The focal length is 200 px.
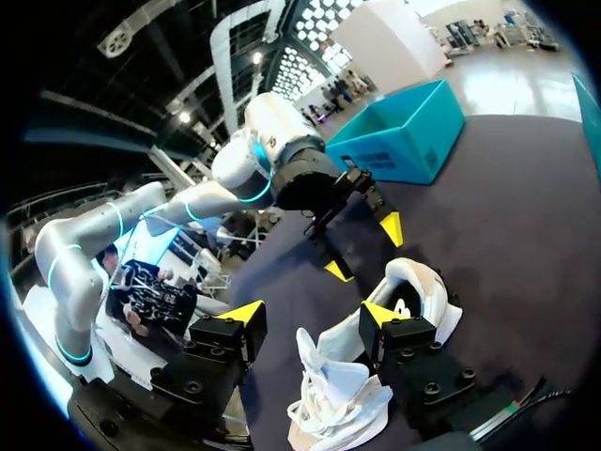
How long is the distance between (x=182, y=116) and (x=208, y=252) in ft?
15.281

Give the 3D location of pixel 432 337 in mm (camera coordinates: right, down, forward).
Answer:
(52, 47, 66)

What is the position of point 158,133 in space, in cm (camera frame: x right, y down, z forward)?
(-481.8, -301.2, 414.3)

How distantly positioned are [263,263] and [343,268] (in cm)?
49.7

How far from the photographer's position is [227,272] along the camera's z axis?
3.721 meters

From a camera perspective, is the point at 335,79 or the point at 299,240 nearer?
the point at 299,240

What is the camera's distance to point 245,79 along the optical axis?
17.669 feet

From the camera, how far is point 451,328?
0.166 meters

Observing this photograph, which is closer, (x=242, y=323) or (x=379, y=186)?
(x=242, y=323)

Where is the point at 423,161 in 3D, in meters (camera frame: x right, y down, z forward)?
(0.218, -0.140, 0.335)

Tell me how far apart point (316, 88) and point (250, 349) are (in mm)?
7588

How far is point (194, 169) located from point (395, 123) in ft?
25.165

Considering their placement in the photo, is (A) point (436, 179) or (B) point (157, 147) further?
(B) point (157, 147)

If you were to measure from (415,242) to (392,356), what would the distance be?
0.287 m

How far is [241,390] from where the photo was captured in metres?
0.330

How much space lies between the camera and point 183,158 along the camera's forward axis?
18.857 feet

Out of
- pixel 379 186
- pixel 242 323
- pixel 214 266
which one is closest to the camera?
pixel 242 323

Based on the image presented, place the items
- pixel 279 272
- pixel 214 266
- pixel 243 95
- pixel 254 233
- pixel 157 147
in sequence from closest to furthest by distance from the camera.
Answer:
pixel 279 272 → pixel 254 233 → pixel 214 266 → pixel 157 147 → pixel 243 95

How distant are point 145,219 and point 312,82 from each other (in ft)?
24.776

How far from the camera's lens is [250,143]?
30.8 centimetres

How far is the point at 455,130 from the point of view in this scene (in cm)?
36.4

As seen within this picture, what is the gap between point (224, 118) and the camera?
19.641ft

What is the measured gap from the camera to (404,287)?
18.5cm
